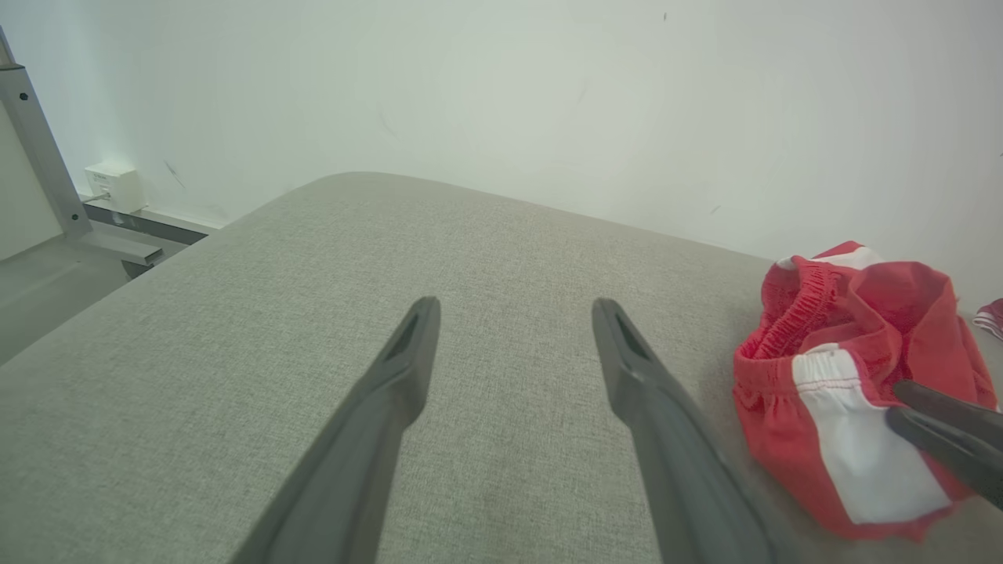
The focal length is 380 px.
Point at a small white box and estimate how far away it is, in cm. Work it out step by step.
Pixel: (113, 178)
Opposite edges: (108, 162), (123, 212)
Apparent size = √((123 - 108)² + (212 - 162)²) = 52 px
Real size ≈ 10.4 cm
Distance = focal length × real size / apparent size = 380 × 10.4 / 52 = 76.0 cm
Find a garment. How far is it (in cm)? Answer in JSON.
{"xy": [862, 475], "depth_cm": 15.7}
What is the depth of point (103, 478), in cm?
16.1
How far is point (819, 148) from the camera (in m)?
0.555
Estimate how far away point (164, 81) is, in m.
0.645
